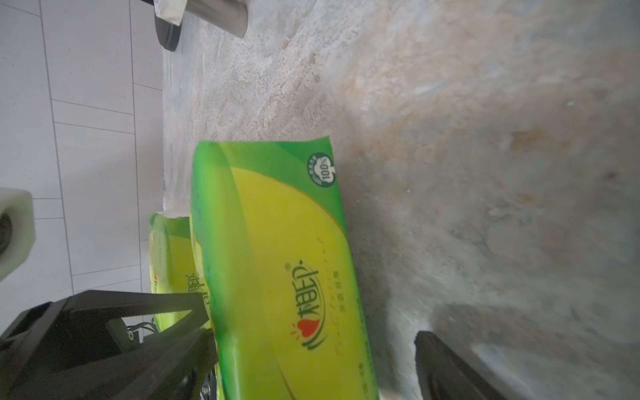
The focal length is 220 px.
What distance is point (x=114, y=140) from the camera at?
In this image, the depth of point (x=114, y=140) is roughly 51.2 centimeters.
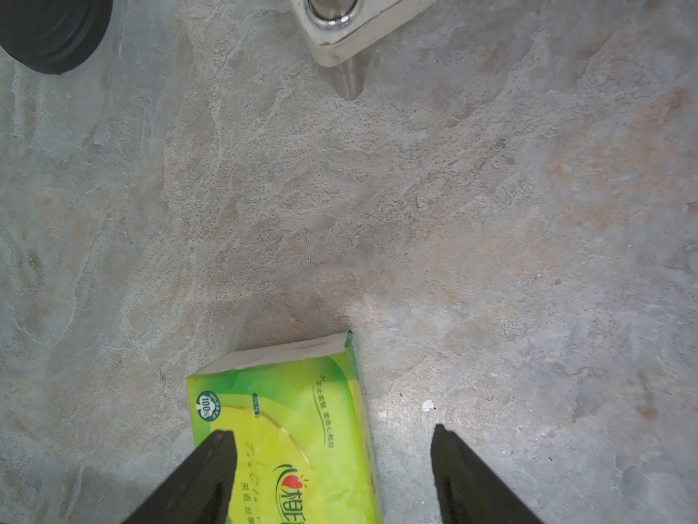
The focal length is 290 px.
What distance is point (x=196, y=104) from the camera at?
In this image, the depth of point (x=196, y=104) is roughly 22.5 centimeters.
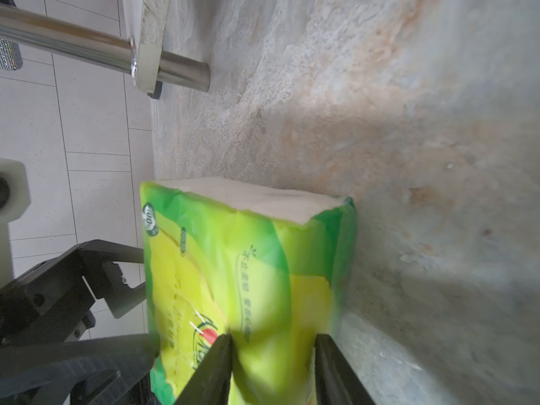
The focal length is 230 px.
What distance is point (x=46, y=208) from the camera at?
In this image, the depth of point (x=46, y=208) is roughly 52.9 centimeters.
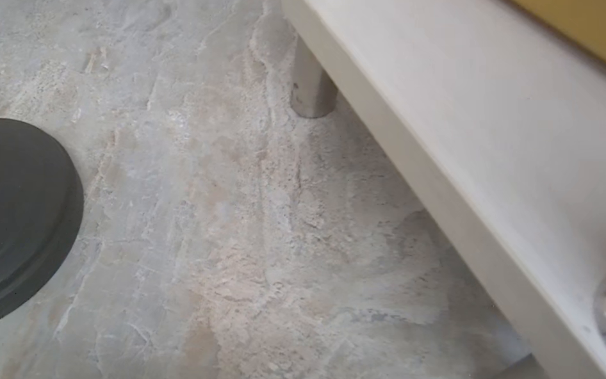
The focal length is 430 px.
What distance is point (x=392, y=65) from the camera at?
In this image, the depth of point (x=392, y=65) is roughly 16.1 centimeters.
